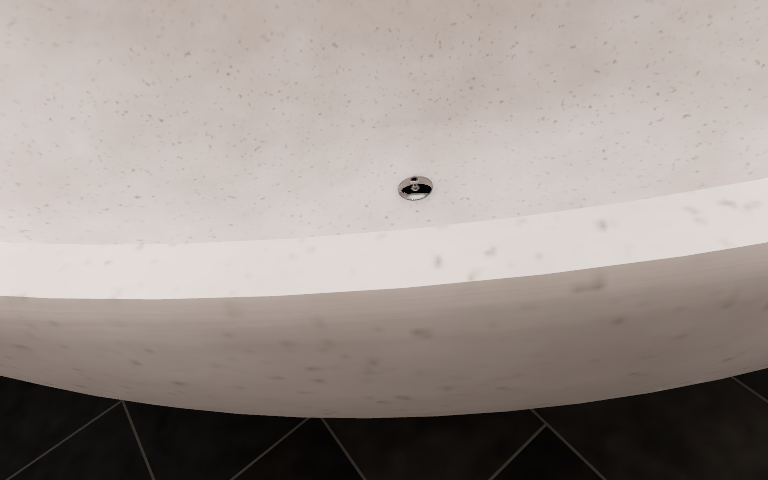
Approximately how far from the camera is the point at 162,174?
1.159 metres

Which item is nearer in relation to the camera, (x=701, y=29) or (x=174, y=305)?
(x=174, y=305)

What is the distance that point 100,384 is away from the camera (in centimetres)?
39.9

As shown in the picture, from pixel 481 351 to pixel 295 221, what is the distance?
0.805 meters

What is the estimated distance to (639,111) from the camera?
42.40 inches

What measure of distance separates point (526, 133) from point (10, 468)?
1.224 m

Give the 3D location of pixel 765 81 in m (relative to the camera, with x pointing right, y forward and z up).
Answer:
(0.695, 0.969, 0.289)

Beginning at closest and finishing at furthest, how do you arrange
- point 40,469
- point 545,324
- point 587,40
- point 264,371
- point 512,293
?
point 512,293 < point 545,324 < point 264,371 < point 40,469 < point 587,40

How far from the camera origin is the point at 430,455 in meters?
0.909

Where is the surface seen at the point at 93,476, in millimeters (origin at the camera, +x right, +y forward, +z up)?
(-535, 979, -435)

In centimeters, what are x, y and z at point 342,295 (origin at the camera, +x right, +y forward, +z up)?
(-2.1, 26.7, -2.8)

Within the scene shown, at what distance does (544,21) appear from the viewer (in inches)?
47.77

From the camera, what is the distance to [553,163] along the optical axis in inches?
41.87

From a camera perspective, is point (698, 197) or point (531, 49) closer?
point (698, 197)

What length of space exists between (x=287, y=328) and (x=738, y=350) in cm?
27.7

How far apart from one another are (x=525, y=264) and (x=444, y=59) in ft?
3.635

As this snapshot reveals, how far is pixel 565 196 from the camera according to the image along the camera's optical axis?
3.270 feet

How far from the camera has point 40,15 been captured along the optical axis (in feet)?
3.764

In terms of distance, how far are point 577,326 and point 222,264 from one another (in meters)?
0.195

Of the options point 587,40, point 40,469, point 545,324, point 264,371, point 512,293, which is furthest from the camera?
point 587,40

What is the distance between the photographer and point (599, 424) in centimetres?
90.1

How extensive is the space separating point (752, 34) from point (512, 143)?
0.481 m

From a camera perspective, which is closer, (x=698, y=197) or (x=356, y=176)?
(x=698, y=197)
